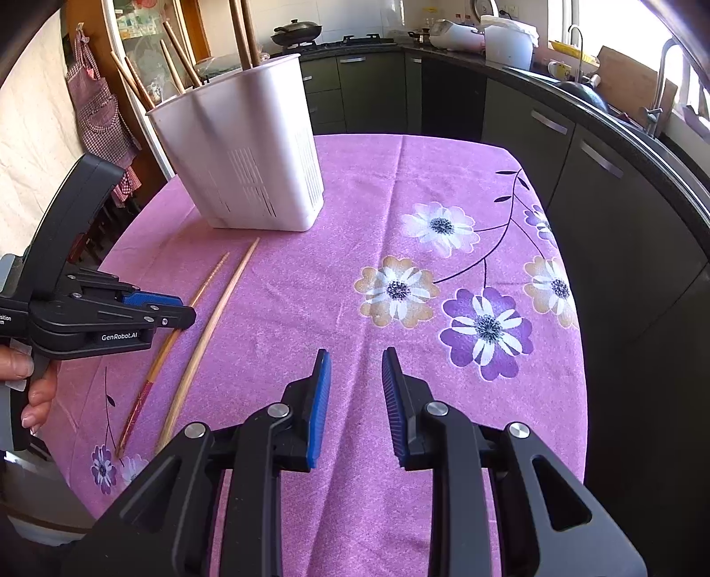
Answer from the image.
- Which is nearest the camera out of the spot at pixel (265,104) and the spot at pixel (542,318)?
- the spot at pixel (265,104)
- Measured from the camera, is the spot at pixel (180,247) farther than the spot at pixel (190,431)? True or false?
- true
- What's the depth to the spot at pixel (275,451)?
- 63 mm
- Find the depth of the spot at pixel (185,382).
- 171 mm
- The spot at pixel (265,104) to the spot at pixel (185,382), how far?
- 207 mm
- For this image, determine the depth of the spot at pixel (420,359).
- 170 mm
